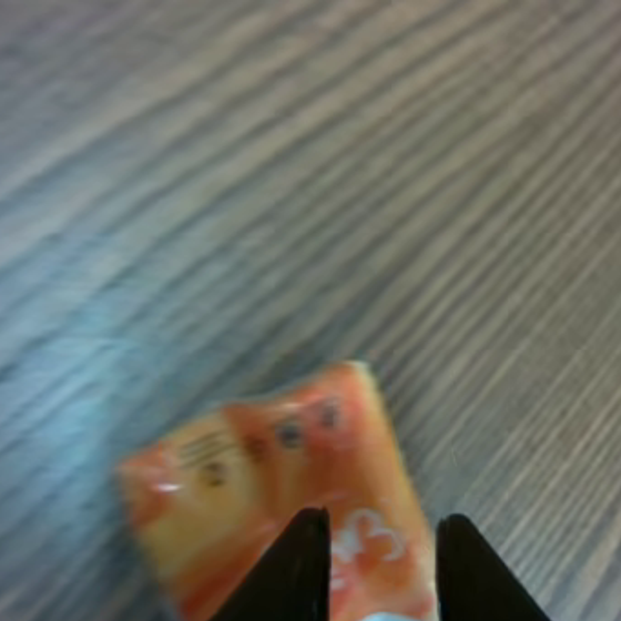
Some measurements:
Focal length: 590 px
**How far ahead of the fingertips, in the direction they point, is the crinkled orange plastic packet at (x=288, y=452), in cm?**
1.6

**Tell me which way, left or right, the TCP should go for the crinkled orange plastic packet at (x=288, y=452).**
left

